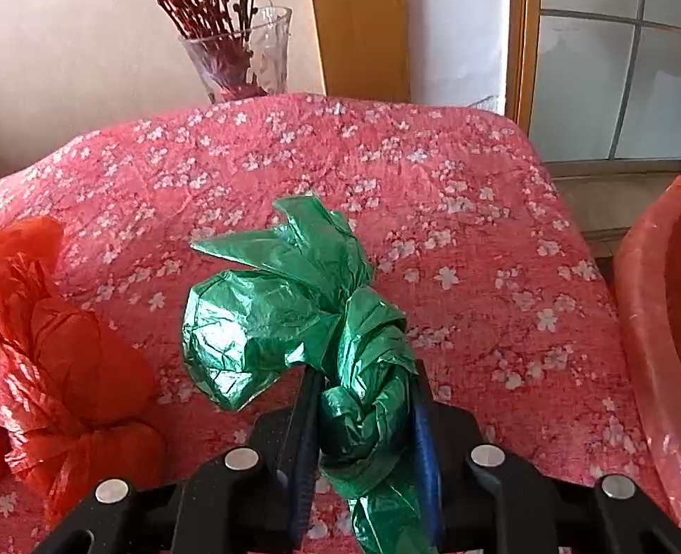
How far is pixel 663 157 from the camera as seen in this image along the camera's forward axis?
1.206 metres

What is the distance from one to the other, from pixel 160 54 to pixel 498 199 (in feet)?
2.553

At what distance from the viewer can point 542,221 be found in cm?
19.1

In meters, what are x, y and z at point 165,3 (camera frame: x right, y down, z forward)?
(-0.200, -0.302, 0.385)

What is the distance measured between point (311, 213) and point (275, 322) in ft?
0.155

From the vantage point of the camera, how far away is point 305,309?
121mm

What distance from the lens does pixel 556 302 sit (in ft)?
0.512

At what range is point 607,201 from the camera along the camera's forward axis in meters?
1.187

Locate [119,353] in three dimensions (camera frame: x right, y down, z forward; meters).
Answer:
(-0.080, 0.028, 0.141)

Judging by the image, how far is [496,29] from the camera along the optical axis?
2.260ft

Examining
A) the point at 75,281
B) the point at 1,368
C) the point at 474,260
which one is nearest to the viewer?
the point at 1,368

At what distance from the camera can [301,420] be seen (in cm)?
9.2

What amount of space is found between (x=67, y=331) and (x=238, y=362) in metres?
0.068

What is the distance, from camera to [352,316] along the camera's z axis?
114mm

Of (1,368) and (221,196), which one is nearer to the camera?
(1,368)

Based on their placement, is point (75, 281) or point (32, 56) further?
point (32, 56)

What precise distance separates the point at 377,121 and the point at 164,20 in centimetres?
65.7

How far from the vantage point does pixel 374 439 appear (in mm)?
99

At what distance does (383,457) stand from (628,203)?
1.441m

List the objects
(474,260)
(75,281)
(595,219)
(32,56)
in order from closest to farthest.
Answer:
(474,260), (75,281), (32,56), (595,219)

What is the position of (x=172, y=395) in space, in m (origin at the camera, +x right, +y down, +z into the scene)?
(-0.066, 0.046, 0.156)

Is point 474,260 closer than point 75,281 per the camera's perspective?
Yes

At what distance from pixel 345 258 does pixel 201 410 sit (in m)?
0.079
